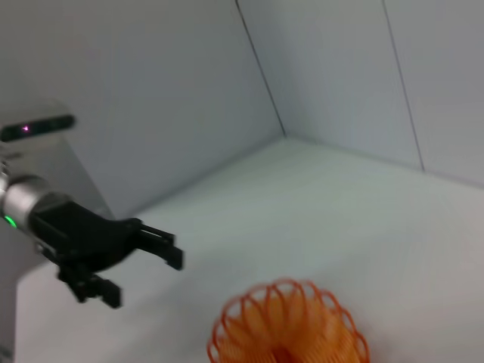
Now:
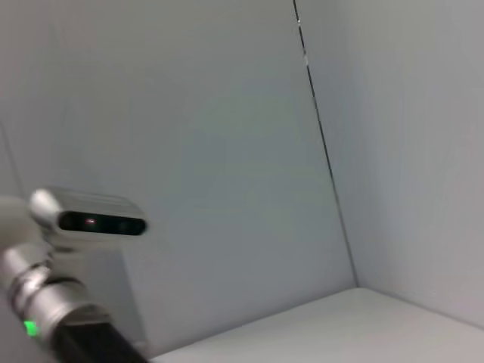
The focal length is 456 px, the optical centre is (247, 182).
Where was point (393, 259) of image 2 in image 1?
[309, 110]
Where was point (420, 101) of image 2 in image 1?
out of view
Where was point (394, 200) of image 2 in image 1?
[303, 59]
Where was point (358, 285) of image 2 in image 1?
[284, 134]
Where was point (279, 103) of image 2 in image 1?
out of view
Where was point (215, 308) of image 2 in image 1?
[164, 176]
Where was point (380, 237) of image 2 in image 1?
[296, 92]
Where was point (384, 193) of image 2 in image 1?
[294, 53]
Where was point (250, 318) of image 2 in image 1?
[196, 178]
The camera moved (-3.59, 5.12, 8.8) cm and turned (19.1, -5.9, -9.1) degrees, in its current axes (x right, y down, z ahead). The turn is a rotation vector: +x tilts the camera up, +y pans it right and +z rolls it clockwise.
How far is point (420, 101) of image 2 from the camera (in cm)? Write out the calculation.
Same point in image 1: out of view, so can't triangulate
Estimated depth ≈ 59.4 cm
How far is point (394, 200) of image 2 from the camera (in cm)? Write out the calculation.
Same point in image 1: (303, 59)
Lens distortion: small
Corrected for the turn = (303, 59) rotated by (-19.1, 5.9, 9.1) degrees = (356, 227)
Disparity in x = 356 - 394 = -38 px
Pixels from centre = 356 - 247 = 109 px
Depth = (focal length × move right - pixels from centre × move ahead) / disparity = (456 × (-3.59) - 109 × 8.8) / (-38) = (-1637.04 - 959.2) / (-38) = -2596.24 / (-38) = 68.3 cm
